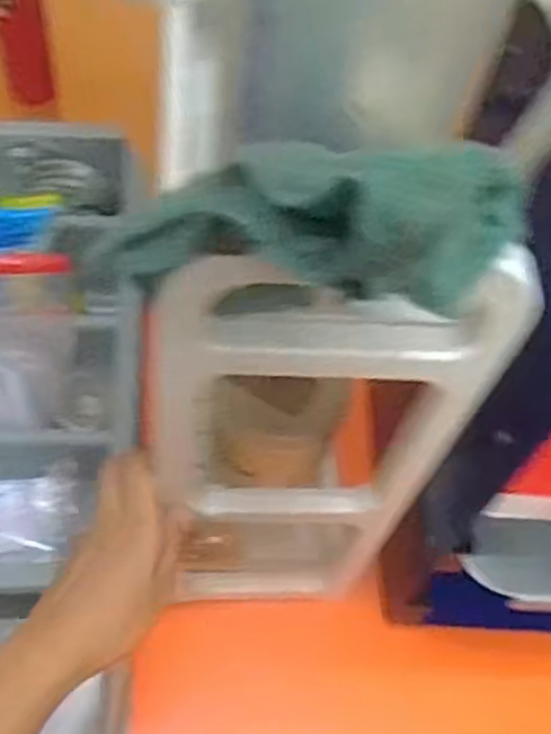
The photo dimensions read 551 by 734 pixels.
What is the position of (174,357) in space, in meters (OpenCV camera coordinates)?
(-0.047, -0.002, 0.356)

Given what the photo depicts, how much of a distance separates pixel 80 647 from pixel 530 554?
314 mm

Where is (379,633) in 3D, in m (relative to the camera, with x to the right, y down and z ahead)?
(0.101, 0.263, 0.748)

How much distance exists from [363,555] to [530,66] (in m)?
0.313

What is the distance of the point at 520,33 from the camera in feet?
0.909

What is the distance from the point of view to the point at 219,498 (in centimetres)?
47.1

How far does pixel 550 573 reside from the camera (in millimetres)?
532

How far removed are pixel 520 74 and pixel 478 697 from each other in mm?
621

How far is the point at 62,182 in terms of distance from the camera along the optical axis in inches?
30.14

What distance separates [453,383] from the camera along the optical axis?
0.363 m

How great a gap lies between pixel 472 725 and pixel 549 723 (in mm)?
68

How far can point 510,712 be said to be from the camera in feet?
2.381

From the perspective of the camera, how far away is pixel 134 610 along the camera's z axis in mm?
388

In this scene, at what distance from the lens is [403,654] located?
2.444 feet

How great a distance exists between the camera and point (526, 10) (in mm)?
274

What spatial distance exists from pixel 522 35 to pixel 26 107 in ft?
5.494

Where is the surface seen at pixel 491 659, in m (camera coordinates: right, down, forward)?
(0.204, 0.281, 0.733)
